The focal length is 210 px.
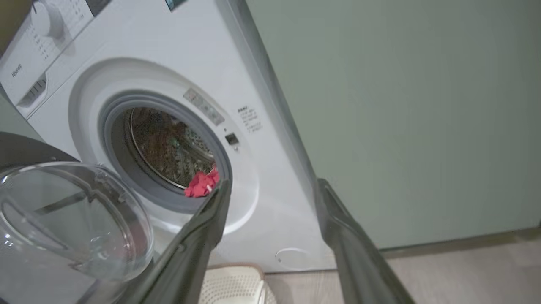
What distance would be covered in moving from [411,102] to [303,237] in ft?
1.276

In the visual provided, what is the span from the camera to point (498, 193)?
1.279 feet

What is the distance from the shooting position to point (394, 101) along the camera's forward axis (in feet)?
1.097

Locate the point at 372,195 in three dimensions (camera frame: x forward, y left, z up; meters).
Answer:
(0.447, -0.219, -0.056)

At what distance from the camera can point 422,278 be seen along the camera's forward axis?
51.9cm

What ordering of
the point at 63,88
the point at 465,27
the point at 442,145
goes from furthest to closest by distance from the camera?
the point at 63,88 → the point at 442,145 → the point at 465,27

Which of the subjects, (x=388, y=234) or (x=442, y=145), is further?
(x=388, y=234)

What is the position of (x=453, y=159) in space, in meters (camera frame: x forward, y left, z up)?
(0.370, -0.336, 0.020)

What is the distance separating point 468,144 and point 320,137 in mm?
258

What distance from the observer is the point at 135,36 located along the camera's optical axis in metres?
0.338

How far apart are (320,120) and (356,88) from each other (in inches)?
3.03

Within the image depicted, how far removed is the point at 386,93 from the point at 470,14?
5.38 inches

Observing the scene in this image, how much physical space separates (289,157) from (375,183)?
188 millimetres

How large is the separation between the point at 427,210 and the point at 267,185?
13.87 inches

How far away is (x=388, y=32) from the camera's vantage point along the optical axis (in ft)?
0.932

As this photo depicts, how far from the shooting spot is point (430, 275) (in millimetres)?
516

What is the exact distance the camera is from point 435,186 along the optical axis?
40.6 centimetres

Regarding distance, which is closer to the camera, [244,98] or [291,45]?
[291,45]

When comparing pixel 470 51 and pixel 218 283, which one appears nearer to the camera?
pixel 470 51

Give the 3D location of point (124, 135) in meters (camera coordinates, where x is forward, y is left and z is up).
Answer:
(0.545, 0.394, 0.093)

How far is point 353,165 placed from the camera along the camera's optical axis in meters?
0.414

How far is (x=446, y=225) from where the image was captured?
45.8 cm

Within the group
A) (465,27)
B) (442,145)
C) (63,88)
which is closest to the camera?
(465,27)
